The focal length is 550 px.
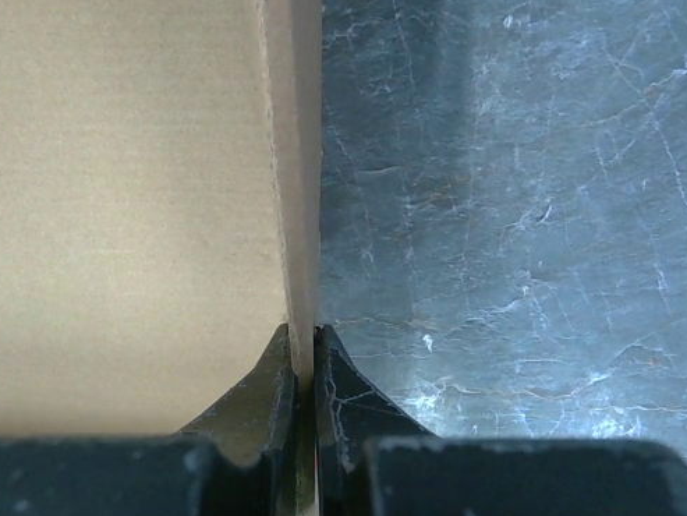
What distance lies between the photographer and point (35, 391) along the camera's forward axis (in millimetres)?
192

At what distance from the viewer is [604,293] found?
15.9 centimetres

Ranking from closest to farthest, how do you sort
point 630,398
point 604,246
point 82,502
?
1. point 82,502
2. point 604,246
3. point 630,398

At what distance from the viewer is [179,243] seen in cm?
16.1

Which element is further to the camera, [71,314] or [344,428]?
[71,314]

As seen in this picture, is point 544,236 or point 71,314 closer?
point 544,236

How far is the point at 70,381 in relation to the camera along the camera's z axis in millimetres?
189

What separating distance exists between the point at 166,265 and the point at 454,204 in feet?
0.287

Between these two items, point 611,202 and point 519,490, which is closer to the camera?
point 519,490

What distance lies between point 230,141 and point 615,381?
0.137m

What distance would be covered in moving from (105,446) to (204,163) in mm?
125

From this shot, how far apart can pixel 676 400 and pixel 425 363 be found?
7.8 cm

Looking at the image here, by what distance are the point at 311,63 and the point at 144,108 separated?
47 mm

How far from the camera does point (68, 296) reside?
172 millimetres

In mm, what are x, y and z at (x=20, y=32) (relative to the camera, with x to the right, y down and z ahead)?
(-83, -58, 136)

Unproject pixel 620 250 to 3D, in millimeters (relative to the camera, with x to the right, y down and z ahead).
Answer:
(76, -2, 152)

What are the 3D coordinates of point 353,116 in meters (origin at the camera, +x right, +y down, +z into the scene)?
(0.002, -0.037, 0.143)

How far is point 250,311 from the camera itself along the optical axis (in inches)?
6.69

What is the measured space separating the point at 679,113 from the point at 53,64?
15.7 cm

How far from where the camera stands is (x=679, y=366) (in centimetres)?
16.7

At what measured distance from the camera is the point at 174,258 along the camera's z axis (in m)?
0.163

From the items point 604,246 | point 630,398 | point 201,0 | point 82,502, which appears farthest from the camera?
point 630,398

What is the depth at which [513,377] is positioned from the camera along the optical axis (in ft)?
0.574
